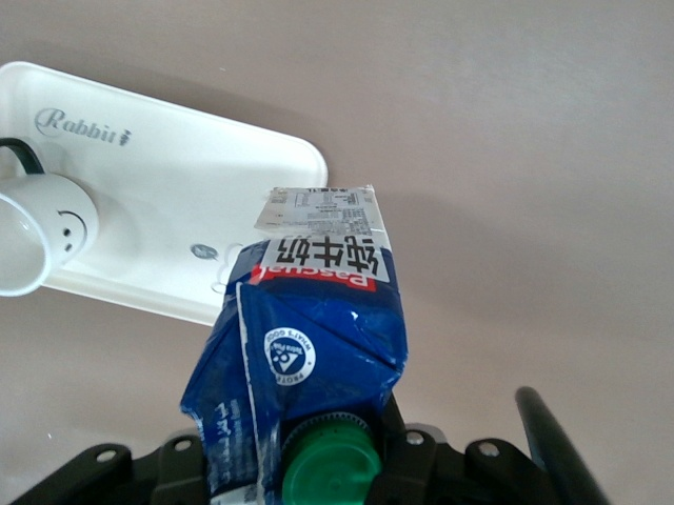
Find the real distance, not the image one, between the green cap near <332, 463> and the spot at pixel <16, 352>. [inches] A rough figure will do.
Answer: About 21 inches
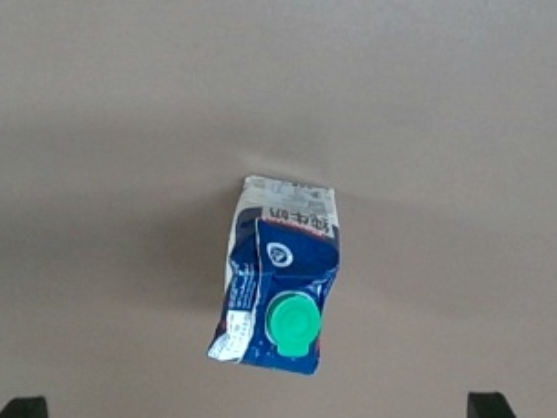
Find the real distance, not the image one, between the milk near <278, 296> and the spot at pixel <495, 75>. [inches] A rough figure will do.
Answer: About 11 inches
